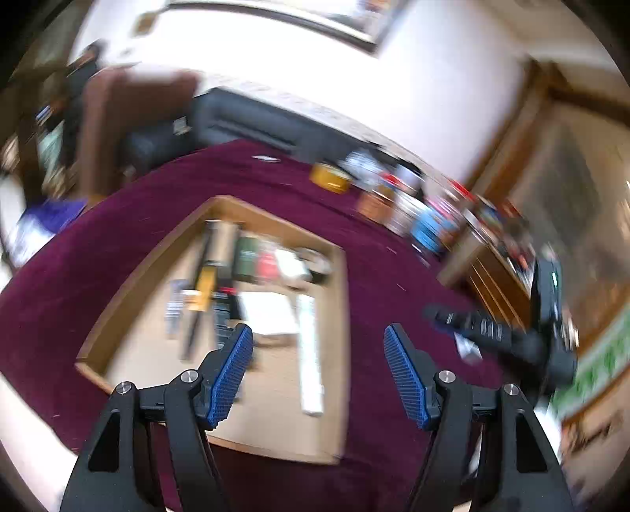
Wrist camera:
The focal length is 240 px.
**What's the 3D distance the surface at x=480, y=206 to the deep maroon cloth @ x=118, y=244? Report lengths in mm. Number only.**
1649

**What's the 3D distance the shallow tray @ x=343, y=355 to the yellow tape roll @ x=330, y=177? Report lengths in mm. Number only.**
549

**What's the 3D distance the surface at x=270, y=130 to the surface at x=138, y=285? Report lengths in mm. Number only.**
1476

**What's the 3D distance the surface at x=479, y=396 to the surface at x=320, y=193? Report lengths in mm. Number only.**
601

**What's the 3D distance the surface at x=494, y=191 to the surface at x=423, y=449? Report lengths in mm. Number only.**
1682

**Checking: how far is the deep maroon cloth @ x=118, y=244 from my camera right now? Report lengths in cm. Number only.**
21.5

